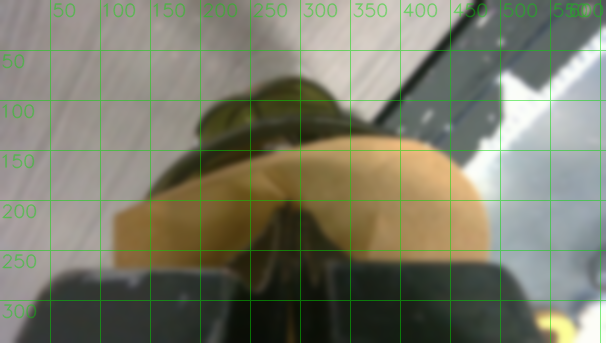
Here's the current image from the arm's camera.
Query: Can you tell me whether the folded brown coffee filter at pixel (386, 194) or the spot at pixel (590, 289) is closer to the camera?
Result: Weighing the folded brown coffee filter at pixel (386, 194) against the spot at pixel (590, 289) for camera distance, the nearer is the folded brown coffee filter at pixel (386, 194).
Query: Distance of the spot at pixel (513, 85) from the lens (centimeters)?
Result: The spot at pixel (513, 85) is at a depth of 30.8 cm.
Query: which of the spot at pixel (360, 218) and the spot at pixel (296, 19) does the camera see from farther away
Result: As for the spot at pixel (360, 218) and the spot at pixel (296, 19), the farther away is the spot at pixel (296, 19).
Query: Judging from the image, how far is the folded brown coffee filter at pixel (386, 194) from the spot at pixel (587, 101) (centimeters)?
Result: The actual distance between the folded brown coffee filter at pixel (386, 194) and the spot at pixel (587, 101) is close to 34.7 cm.
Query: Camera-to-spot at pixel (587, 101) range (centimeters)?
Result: In this image, the depth of the spot at pixel (587, 101) is roughly 32.8 cm.
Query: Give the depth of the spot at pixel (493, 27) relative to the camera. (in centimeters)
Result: The spot at pixel (493, 27) lies at roughly 28.3 cm from the camera.
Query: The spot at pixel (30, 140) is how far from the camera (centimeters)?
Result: The spot at pixel (30, 140) lies at roughly 27.6 cm from the camera.
